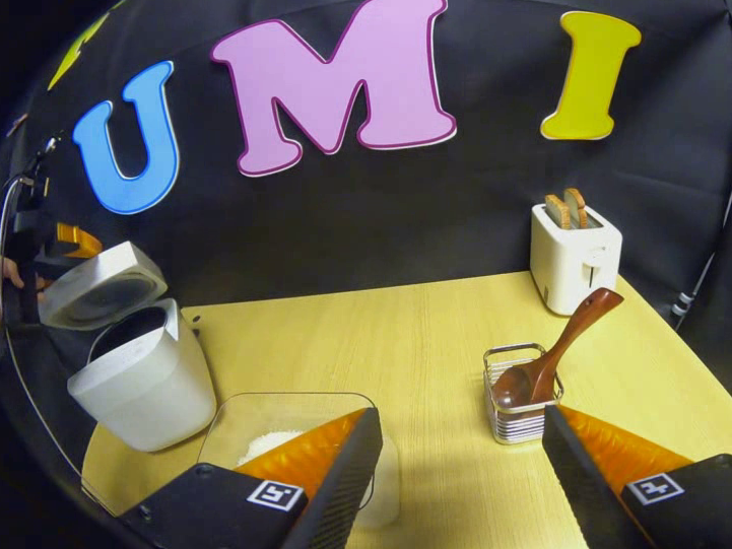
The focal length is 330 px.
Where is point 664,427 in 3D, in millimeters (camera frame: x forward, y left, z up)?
(234, -351, -227)

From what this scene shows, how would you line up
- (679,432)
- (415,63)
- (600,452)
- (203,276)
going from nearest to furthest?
(600,452) < (679,432) < (415,63) < (203,276)

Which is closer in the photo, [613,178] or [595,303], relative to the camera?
[595,303]

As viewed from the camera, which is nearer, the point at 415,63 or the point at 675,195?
the point at 415,63

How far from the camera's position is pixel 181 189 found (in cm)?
52.1

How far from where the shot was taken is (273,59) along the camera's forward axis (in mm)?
369

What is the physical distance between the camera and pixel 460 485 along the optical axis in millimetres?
282

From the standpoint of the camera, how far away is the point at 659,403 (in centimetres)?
26.9

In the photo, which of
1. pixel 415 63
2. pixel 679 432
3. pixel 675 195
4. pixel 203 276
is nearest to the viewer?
pixel 679 432

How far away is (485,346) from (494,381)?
0.168 m

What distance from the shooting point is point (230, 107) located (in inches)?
16.64

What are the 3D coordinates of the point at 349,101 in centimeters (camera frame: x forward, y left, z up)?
(42.1, 4.0, 28.3)

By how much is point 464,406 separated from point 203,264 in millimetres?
610

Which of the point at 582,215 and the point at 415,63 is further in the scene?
the point at 582,215

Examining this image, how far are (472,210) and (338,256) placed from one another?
279 millimetres

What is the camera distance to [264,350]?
0.600 m

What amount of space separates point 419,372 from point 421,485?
203mm

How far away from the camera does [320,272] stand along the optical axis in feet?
2.246

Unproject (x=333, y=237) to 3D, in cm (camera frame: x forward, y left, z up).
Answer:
(62.1, 6.4, 7.8)

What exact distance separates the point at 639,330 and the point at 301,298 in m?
0.697

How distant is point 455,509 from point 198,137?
0.682m

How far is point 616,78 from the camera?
34.0 cm

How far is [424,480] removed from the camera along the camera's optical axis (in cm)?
30.0
